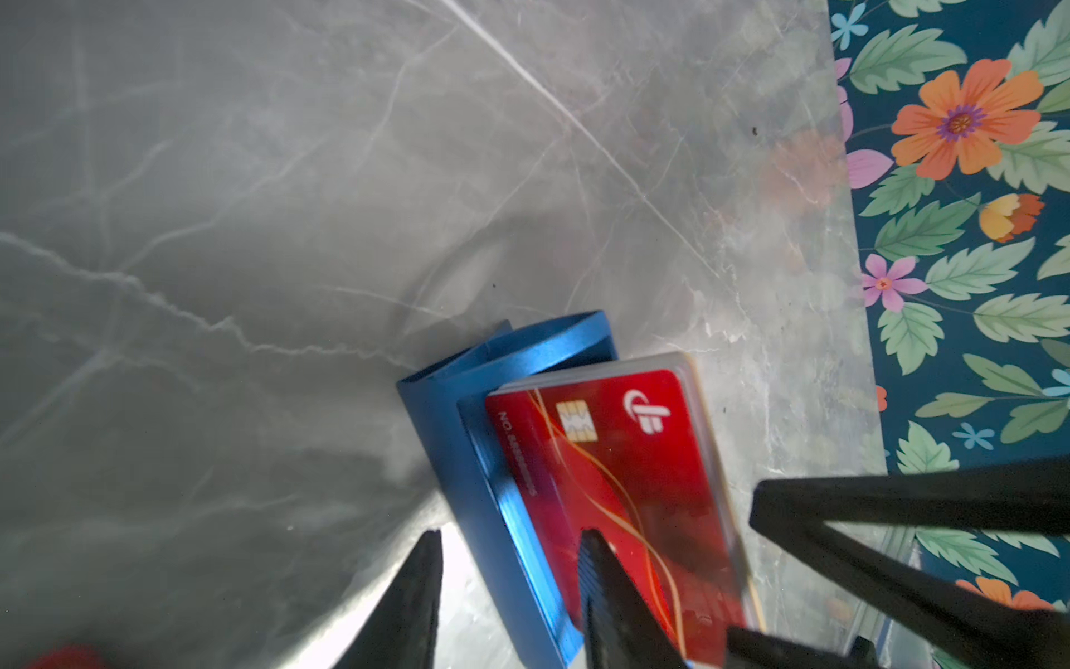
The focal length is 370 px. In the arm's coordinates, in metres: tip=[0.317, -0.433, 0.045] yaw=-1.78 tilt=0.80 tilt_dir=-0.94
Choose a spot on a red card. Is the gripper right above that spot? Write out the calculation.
Red card: pixel (613, 481)
Going straight down, the gripper lands at: (513, 553)
Gap right in the picture: about 0.019 m
Gap up in the picture: about 0.016 m
Picture right, in the arm's axes = (cos(yaw), sin(yaw)) = (cos(-1.78), sin(-1.78)) = (-0.208, -0.978)
Picture up, in the arm's axes = (-sin(yaw), cos(yaw)) = (0.978, -0.208)
Move = gap right * picture right + gap up * picture up = 0.019 * (-0.208, -0.978) + 0.016 * (0.978, -0.208) = (0.012, -0.022) m
Goal = tip + move = (0.317, -0.433) + (0.012, -0.022) = (0.329, -0.455) m
Distance to move = sqrt(0.012^2 + (-0.022)^2) = 0.025 m
Lined up (within 0.02 m)? 0.025 >= 0.02, so no
